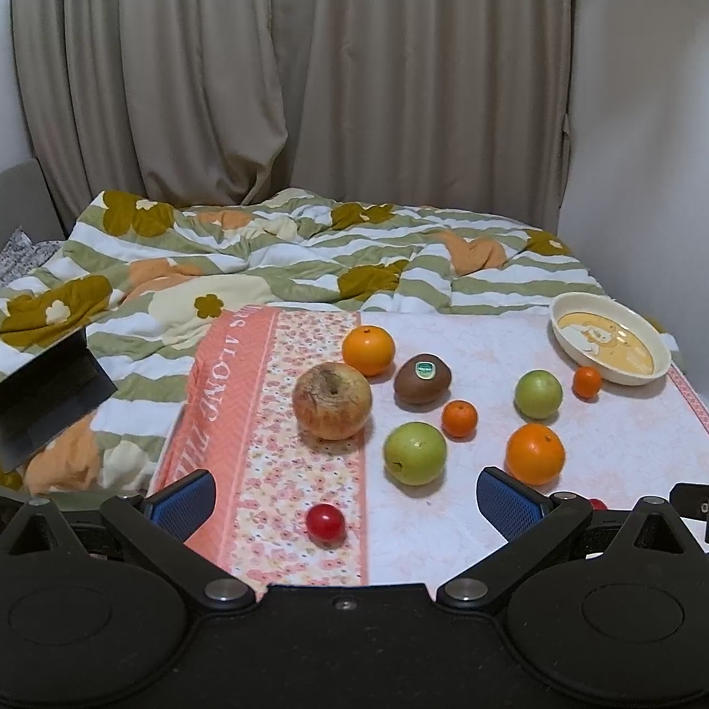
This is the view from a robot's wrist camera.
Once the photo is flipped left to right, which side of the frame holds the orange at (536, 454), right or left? left
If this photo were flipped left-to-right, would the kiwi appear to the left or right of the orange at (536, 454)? right
